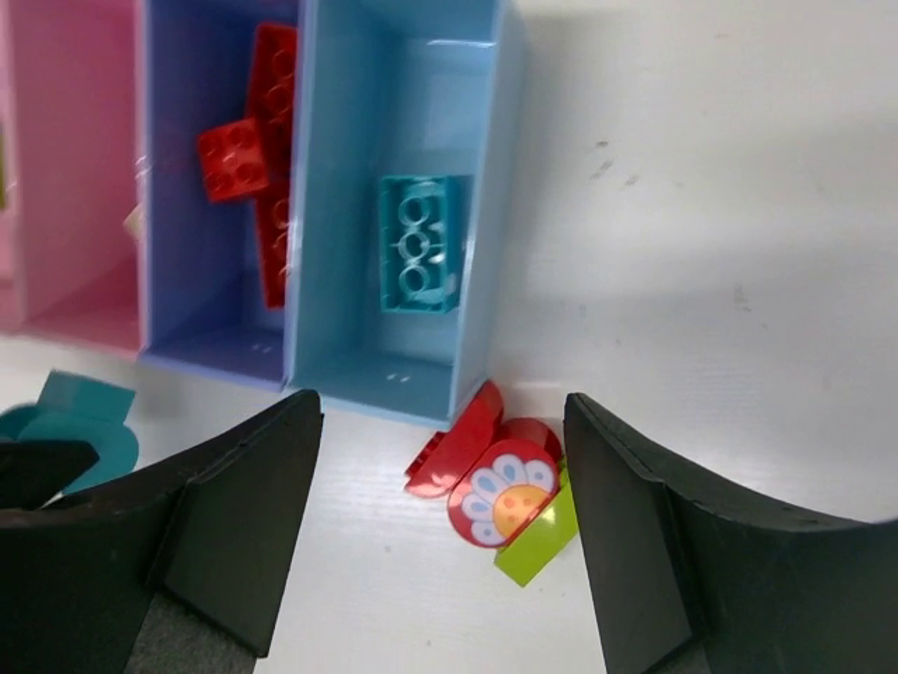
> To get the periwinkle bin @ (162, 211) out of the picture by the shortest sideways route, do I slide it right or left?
Left.
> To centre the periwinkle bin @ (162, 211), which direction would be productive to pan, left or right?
Left.
